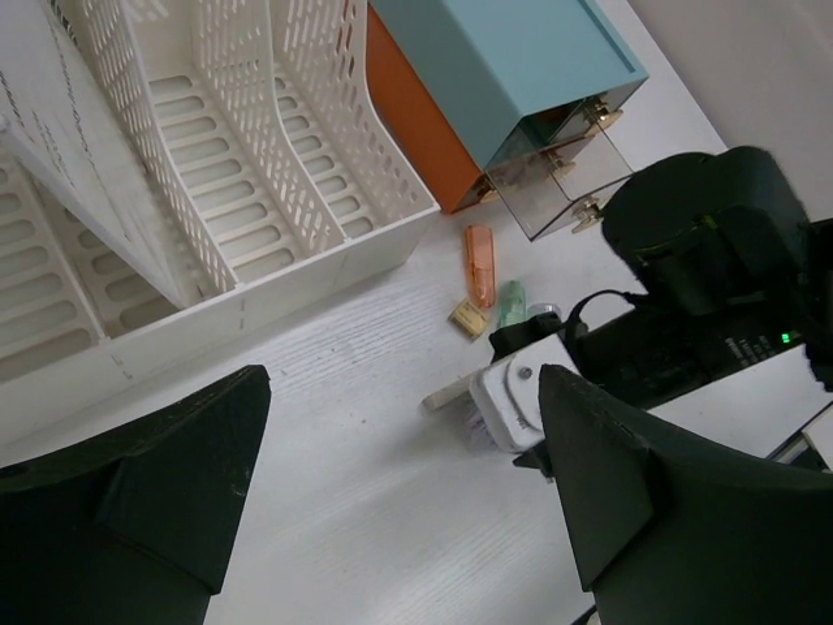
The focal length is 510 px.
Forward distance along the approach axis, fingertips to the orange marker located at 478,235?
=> 29.0 cm.
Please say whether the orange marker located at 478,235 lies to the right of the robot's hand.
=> Yep.
